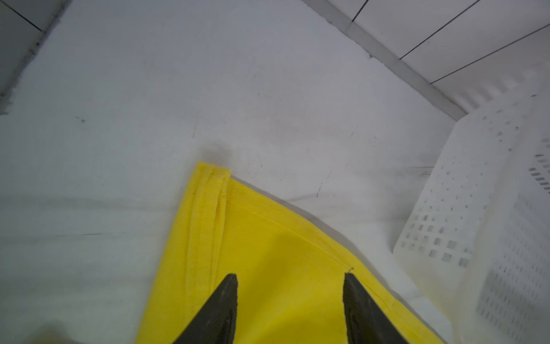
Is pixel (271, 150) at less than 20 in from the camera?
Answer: yes
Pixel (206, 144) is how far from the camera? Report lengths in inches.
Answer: Close to 7.1 in.
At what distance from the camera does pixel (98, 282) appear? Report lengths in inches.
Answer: 6.3 in.
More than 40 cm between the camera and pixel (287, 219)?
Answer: no
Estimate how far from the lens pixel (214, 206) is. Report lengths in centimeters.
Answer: It's 18.1 cm away.
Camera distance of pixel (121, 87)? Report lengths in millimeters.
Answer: It's 165 mm away.
